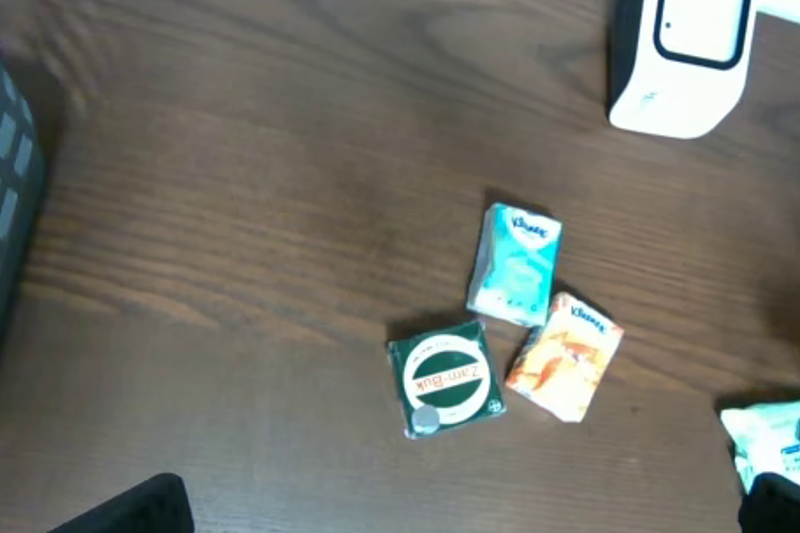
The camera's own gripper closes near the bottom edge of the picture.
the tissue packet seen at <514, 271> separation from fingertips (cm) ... 28.8
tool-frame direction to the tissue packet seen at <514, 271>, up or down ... down
